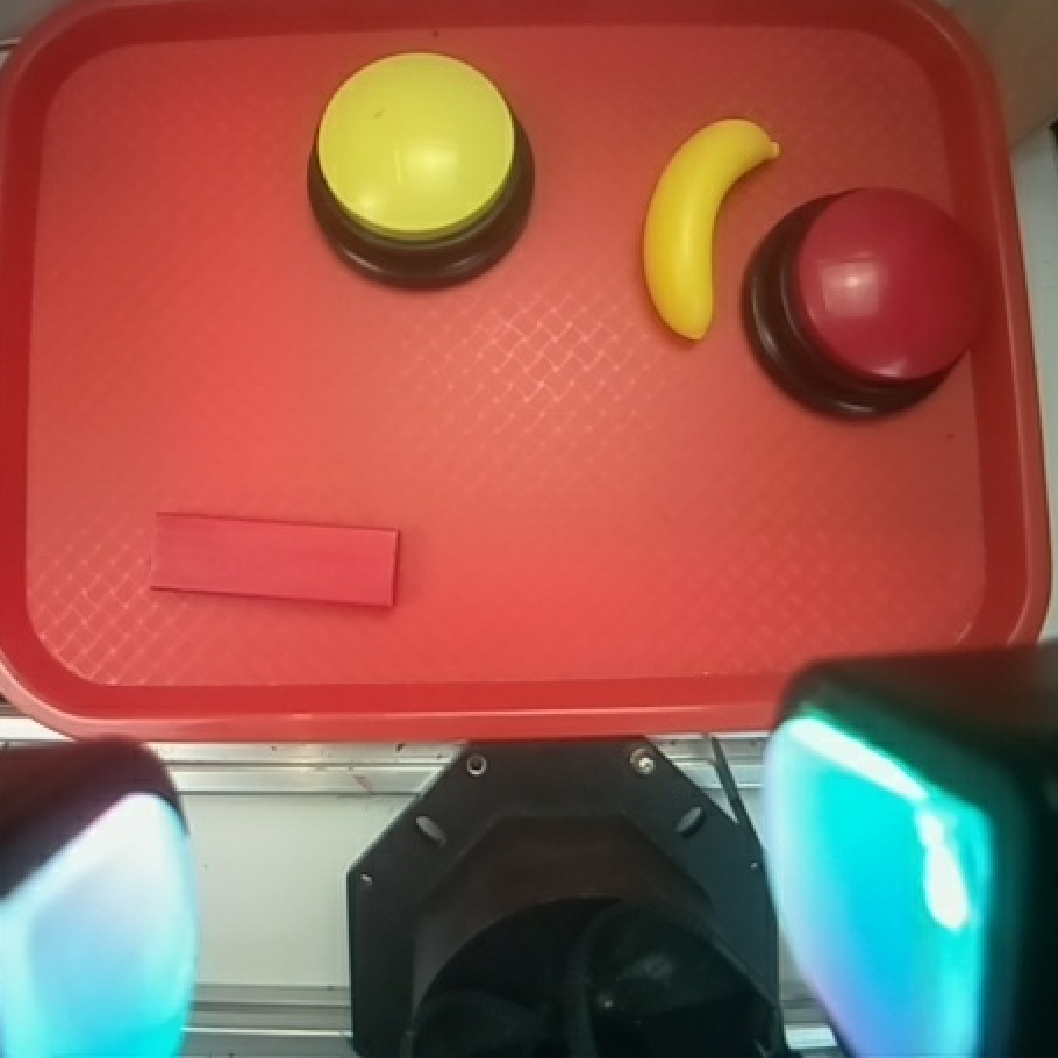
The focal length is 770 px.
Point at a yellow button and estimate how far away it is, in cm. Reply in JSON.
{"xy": [419, 149], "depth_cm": 26.6}
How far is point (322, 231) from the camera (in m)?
0.292
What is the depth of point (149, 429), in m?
0.295
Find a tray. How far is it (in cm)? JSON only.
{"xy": [38, 642], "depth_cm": 28.7}
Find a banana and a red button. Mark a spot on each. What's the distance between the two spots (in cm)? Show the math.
Banana: pixel (691, 231), depth ≈ 27.8 cm
Red button: pixel (873, 291), depth ≈ 26.1 cm
Difference across the image ≈ 6.5 cm
Depth difference = 27.8 - 26.1 = 1.7 cm
Total distance = √(difference across the image² + depth difference²) = √(6.5² + 1.7²) = 6.7 cm
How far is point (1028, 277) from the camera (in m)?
0.304
